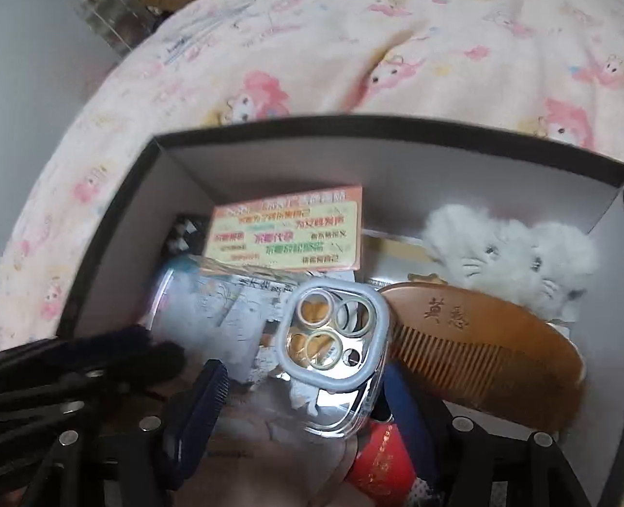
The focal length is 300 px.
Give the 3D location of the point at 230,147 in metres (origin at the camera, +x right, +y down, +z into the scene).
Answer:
(-0.050, -0.068, 0.175)

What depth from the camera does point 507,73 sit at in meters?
0.187

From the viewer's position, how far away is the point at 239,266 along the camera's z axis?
0.584ft

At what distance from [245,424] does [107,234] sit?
0.506ft

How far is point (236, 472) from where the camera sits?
0.364 feet

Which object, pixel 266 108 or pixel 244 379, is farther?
pixel 266 108

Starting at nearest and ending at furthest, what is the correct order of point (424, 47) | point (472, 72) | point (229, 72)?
point (472, 72), point (424, 47), point (229, 72)

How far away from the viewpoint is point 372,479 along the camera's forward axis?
0.363ft

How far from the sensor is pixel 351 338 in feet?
0.420

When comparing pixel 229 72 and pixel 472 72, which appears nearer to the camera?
pixel 472 72

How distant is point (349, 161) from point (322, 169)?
0.020m

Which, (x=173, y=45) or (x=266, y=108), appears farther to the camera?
(x=173, y=45)

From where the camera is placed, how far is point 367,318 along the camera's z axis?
130mm

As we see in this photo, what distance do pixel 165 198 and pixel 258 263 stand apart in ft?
0.343

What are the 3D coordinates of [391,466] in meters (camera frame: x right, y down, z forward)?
(0.039, 0.098, 0.111)

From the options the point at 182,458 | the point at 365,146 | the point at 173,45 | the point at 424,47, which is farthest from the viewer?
the point at 173,45

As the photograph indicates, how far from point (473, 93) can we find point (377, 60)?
0.364 feet

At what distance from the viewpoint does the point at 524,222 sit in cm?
12.7

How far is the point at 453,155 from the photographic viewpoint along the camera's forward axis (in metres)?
0.121

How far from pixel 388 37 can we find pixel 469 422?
365mm

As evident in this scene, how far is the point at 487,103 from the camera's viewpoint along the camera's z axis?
0.190m

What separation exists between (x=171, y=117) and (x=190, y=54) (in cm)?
33.1

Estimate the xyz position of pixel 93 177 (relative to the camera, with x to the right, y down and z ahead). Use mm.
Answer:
(-387, -148, 420)
